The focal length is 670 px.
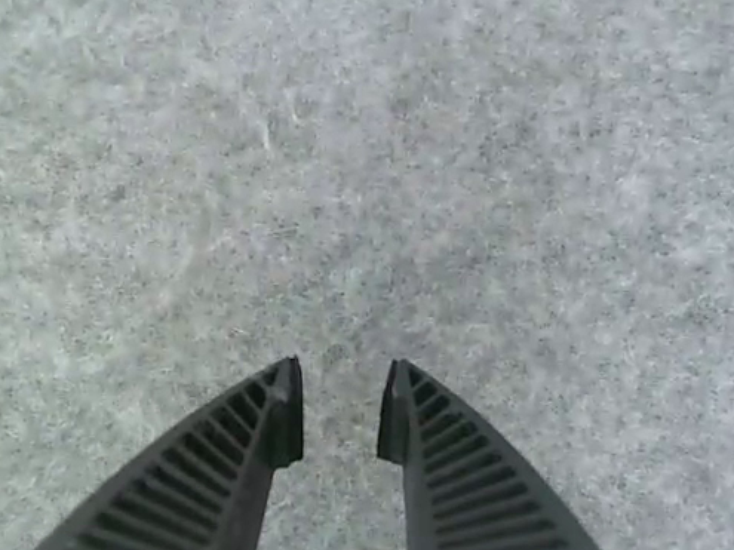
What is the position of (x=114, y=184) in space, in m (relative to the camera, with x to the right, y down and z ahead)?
(-0.072, -0.026, 0.189)

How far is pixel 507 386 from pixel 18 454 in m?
0.127

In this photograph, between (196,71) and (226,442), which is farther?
(196,71)

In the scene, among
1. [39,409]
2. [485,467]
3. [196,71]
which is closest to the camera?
[485,467]

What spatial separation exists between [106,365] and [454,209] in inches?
4.10

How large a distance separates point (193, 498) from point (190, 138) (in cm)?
12.5

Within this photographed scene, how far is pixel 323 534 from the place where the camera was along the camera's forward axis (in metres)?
0.167

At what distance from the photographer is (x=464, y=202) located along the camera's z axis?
0.192 meters

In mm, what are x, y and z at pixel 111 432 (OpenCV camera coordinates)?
(-65, 40, 170)

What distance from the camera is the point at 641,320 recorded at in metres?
0.186

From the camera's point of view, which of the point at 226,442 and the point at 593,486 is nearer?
the point at 226,442

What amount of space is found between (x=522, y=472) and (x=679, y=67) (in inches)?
6.20

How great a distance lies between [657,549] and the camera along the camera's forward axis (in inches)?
6.71

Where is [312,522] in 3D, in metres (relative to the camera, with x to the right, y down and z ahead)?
(-0.014, 0.061, 0.167)

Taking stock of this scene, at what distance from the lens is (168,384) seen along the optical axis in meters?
0.174

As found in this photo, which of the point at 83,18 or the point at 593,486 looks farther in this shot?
the point at 83,18

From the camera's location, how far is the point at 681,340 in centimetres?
18.5

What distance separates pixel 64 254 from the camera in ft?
0.600

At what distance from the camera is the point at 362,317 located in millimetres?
181

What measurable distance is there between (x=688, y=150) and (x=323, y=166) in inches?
4.16

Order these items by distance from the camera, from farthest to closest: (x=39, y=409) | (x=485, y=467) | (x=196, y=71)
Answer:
(x=196, y=71) → (x=39, y=409) → (x=485, y=467)

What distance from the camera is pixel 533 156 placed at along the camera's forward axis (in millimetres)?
197

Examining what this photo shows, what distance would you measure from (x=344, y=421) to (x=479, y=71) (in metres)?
0.111
